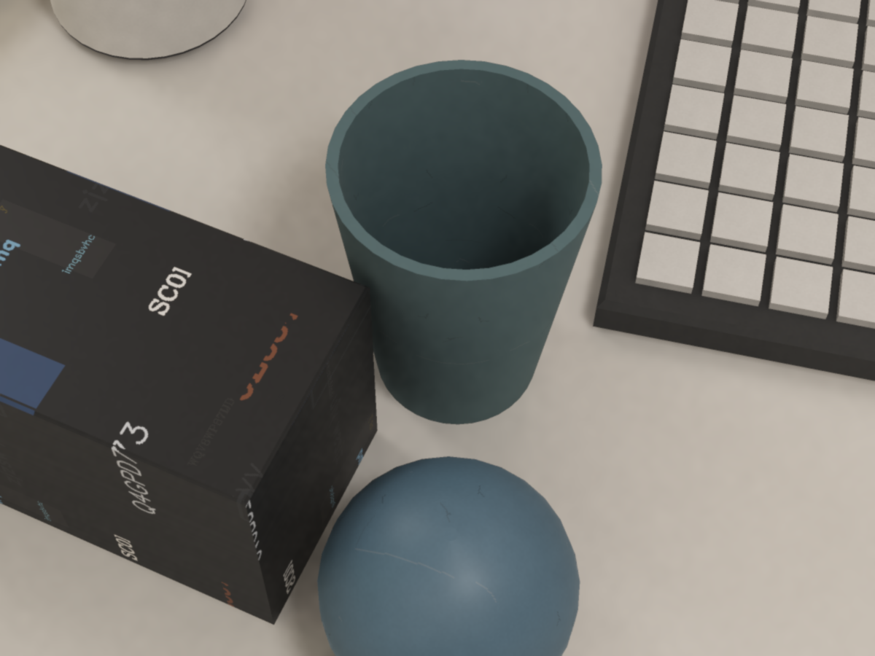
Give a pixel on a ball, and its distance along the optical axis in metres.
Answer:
[448,566], 0.331 metres

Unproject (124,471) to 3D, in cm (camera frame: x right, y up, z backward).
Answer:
(-7.1, -3.3, -34.1)

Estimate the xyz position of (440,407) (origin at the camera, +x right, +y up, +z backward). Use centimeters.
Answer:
(0.1, -2.2, -41.0)

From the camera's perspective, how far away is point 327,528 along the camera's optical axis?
0.403m

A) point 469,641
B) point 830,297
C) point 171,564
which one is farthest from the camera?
point 830,297

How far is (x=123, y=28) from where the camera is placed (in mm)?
470

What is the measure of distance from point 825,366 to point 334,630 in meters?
0.166

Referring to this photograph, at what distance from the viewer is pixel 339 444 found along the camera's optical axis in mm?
383

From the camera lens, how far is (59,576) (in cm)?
39.5

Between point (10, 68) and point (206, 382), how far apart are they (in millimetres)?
194

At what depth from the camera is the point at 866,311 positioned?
420mm

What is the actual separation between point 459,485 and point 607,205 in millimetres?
145

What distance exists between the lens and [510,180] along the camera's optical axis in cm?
39.8

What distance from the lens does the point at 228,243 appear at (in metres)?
0.360

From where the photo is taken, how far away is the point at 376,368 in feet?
1.406

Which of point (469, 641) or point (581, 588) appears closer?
point (469, 641)

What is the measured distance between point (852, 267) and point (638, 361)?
0.220 feet

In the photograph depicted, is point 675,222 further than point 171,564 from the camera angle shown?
Yes
